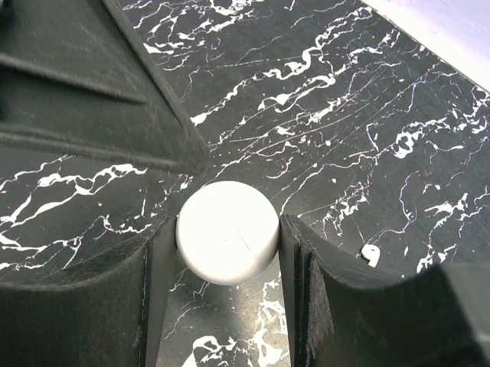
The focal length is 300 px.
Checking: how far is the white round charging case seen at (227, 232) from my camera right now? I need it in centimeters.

13.4 cm.

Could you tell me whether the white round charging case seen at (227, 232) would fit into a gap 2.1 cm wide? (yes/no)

No.

